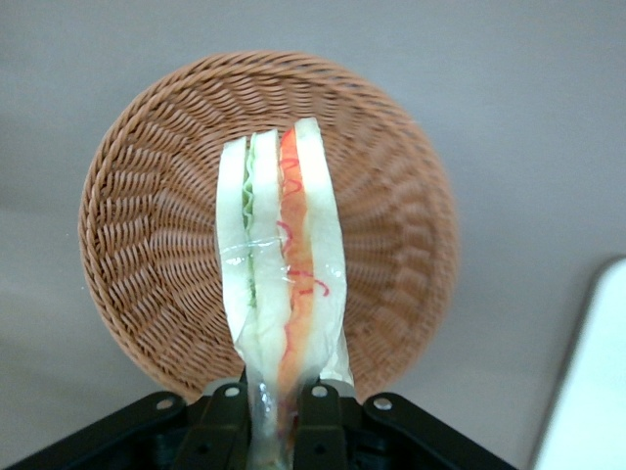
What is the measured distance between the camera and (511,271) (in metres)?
0.34

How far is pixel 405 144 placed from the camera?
267mm

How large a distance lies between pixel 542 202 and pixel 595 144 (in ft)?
0.20

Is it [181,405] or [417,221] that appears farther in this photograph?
[417,221]

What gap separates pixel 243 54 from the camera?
262 mm

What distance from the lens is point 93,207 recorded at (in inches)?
11.38

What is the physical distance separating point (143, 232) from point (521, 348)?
36.5 centimetres

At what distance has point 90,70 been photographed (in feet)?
1.05

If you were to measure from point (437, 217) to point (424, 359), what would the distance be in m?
0.16

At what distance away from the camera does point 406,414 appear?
104mm

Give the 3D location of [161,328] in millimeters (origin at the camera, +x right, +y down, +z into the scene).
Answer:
(-137, 79, 337)

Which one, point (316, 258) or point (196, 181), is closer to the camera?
point (316, 258)

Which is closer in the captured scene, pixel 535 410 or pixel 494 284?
pixel 494 284

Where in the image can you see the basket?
(137, 235)

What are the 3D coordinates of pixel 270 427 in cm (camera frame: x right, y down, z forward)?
(-1.4, 5.8, 11.7)

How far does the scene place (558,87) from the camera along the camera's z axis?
308 mm

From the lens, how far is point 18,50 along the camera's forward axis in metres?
0.32

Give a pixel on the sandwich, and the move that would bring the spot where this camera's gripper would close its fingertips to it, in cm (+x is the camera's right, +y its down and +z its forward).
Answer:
[285, 264], offset (0.1, -4.3, -2.1)

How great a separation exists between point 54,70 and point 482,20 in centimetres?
35.9
